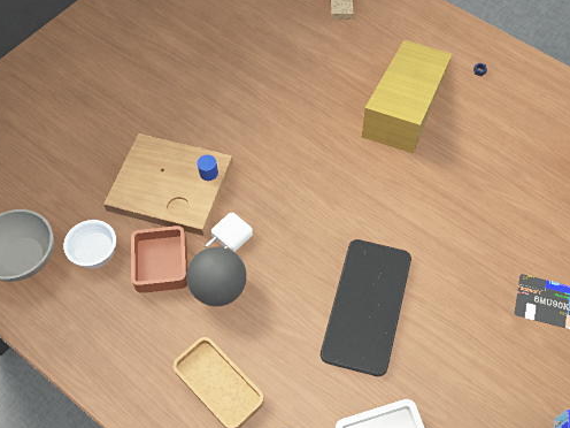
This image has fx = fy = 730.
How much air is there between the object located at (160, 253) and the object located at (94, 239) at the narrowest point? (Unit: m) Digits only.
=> 0.02
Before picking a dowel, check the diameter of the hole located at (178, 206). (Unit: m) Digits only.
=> 0.03
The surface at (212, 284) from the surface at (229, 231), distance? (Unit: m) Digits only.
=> 0.10
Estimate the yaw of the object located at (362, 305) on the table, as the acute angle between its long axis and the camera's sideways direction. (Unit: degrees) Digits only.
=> 74
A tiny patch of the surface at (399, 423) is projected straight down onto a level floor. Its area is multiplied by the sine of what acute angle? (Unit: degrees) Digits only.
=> 90
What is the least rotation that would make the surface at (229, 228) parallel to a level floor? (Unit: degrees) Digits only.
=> 0
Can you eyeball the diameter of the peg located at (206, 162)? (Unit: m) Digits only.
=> 0.02
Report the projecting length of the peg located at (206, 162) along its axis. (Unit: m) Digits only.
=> 0.02
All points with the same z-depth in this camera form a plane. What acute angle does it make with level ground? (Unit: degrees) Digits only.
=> 30
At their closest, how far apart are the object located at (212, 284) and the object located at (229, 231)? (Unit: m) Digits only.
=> 0.01
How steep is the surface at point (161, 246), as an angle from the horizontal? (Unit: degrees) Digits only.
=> 0
